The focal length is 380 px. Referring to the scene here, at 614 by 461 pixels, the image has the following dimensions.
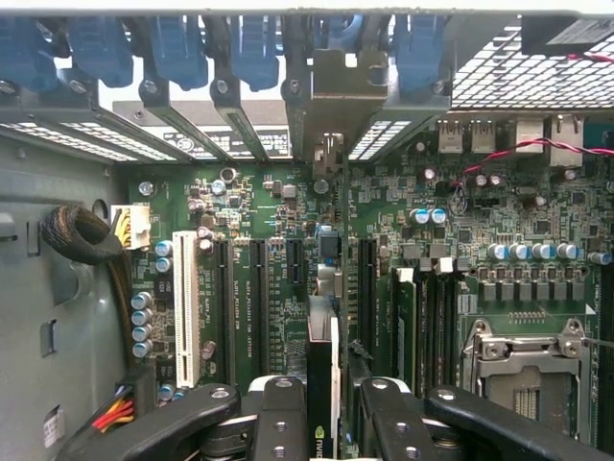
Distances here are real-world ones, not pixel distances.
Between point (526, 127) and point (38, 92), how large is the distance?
0.204m

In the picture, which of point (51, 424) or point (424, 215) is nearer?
point (51, 424)

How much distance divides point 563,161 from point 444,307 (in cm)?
9.8

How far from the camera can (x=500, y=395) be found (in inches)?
8.65

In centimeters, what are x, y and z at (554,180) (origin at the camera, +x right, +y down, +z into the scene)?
(14.4, -3.2, 21.7)

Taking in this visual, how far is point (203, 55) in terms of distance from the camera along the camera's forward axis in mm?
99

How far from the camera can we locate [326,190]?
0.706 feet

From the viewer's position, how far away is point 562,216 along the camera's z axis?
218 millimetres

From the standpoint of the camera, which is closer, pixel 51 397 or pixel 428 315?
pixel 51 397

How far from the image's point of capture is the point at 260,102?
0.110m

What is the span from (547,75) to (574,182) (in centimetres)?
10.9

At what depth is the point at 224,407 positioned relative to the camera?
9.2 centimetres

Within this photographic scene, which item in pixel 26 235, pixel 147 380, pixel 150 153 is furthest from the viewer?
pixel 147 380

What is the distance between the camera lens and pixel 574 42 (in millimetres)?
84

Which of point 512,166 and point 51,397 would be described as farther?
point 512,166

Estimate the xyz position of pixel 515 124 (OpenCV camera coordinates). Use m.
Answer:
(0.106, -0.056, 0.189)

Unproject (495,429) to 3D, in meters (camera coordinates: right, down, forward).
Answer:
(0.042, 0.044, 0.084)

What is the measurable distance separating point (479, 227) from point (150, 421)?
195mm

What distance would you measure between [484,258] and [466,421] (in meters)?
0.149

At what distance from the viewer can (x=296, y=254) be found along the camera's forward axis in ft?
0.705

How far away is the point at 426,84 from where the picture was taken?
0.341 ft

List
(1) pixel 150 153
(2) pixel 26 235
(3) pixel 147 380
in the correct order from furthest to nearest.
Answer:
1. (3) pixel 147 380
2. (1) pixel 150 153
3. (2) pixel 26 235

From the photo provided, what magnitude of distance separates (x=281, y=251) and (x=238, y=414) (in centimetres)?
12.7
